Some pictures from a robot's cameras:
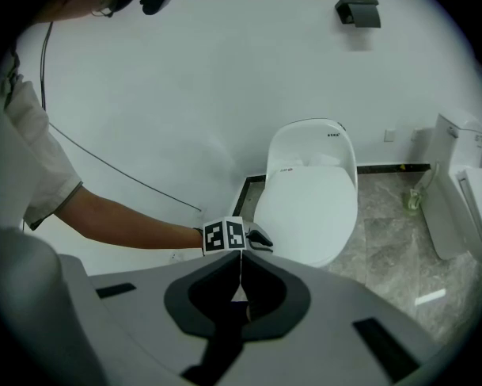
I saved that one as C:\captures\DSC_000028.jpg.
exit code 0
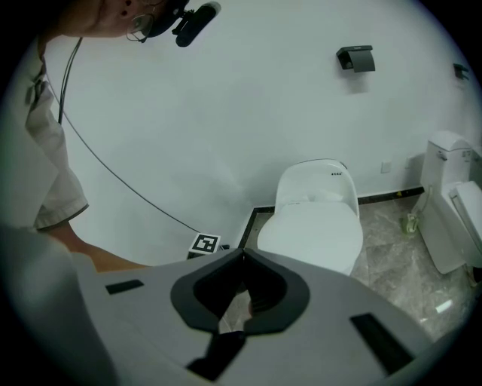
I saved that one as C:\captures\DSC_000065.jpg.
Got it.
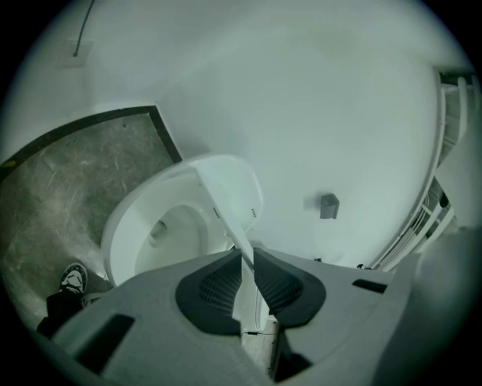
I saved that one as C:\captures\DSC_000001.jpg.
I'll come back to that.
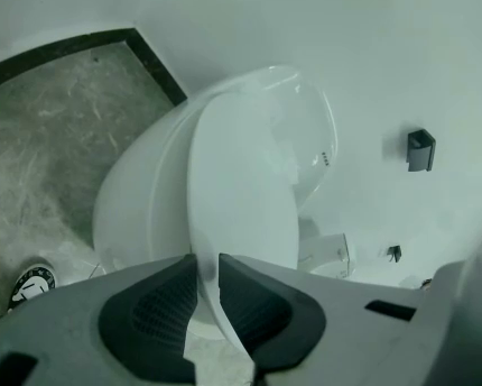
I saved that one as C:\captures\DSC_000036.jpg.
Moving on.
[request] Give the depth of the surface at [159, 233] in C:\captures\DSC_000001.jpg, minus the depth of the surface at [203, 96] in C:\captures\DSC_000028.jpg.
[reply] -23.1 cm.
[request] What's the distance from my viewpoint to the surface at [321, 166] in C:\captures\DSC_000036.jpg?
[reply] ~50.7 cm.
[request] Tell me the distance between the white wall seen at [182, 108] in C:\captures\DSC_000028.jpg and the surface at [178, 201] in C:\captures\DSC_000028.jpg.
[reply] ~62.0 cm.
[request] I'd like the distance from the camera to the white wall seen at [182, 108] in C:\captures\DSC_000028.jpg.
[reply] ~66.2 cm.
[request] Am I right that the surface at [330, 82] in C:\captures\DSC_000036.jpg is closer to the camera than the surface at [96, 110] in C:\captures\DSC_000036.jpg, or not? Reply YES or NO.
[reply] NO.
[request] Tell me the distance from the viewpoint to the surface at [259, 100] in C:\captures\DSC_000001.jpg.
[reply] ~49.1 cm.
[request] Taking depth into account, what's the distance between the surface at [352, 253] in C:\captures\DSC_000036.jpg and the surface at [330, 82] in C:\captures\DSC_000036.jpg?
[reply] ~94.9 cm.
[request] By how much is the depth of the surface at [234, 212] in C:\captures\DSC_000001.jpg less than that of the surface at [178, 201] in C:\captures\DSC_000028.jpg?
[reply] 12.8 cm.
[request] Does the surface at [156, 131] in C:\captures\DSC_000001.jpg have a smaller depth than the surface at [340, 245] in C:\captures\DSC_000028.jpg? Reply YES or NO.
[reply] NO.
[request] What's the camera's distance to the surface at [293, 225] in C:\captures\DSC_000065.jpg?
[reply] ~48.8 cm.
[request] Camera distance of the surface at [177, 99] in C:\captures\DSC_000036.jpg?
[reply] ~70.1 cm.
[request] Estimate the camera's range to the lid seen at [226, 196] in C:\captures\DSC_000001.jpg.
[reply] ~50.2 cm.
